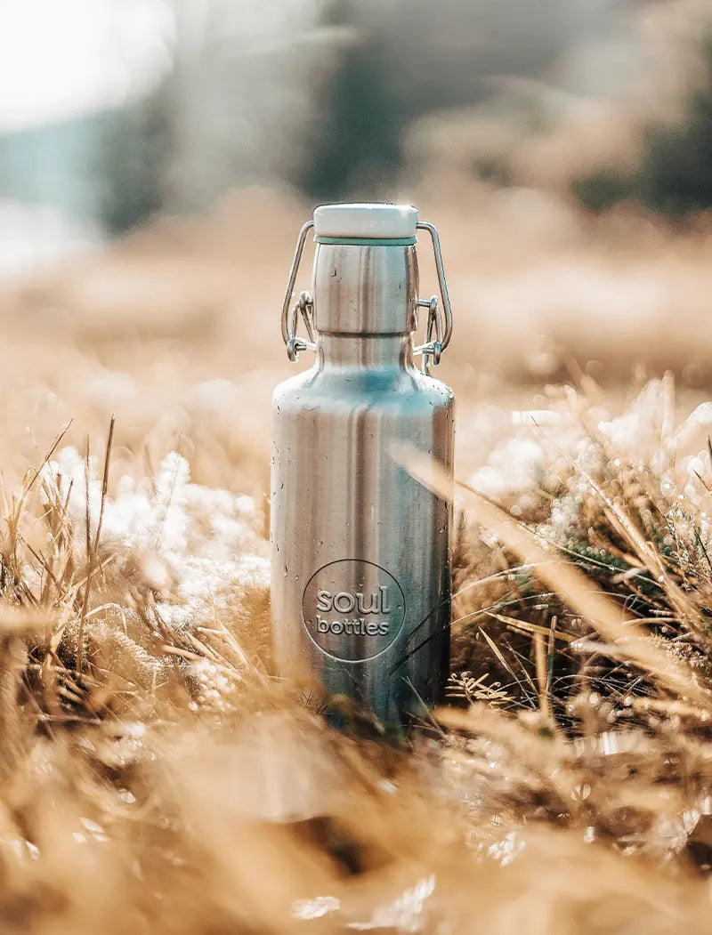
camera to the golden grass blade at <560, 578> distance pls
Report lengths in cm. Around 60.5 cm
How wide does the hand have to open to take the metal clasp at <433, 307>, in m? Around 0.071 m
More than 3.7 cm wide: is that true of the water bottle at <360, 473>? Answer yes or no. Yes
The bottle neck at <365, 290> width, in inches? Around 1.6 in
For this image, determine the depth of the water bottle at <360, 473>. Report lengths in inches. Around 23.5 in
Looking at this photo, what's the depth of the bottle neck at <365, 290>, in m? Around 0.594 m
